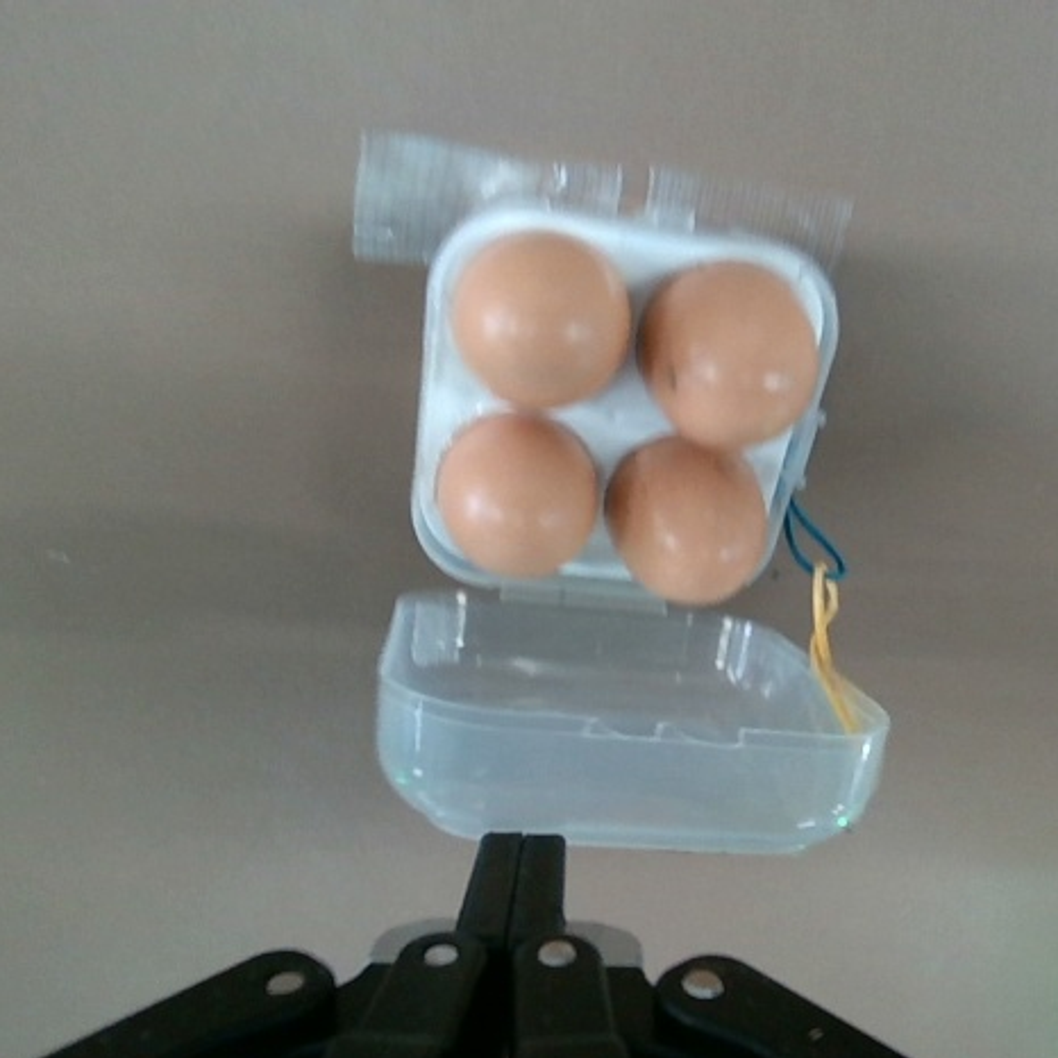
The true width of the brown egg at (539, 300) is 41 mm.
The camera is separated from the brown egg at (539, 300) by 194 mm.
